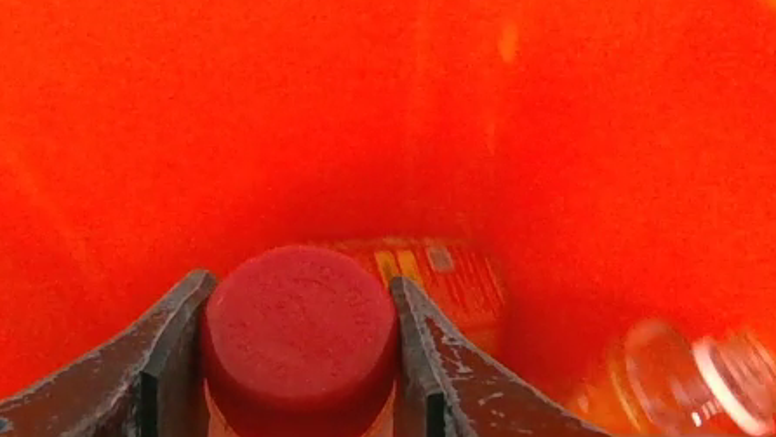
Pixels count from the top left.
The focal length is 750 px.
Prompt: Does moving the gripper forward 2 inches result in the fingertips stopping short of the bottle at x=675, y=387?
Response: No.

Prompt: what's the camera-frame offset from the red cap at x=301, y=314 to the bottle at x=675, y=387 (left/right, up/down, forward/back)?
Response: Right 4.5 inches; down 1.7 inches; forward 4.9 inches.

